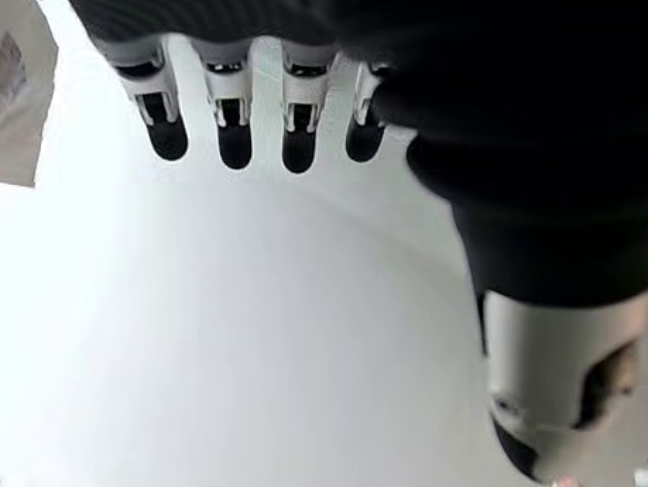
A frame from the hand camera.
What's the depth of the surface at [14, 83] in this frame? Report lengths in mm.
Roughly 447 mm
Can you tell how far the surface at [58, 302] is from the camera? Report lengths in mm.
Roughly 1275 mm
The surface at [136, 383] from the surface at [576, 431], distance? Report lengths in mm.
Roughly 1331 mm
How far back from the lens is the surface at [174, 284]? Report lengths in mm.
Roughly 1345 mm
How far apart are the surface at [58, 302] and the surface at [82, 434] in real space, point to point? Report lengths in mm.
Roughly 398 mm
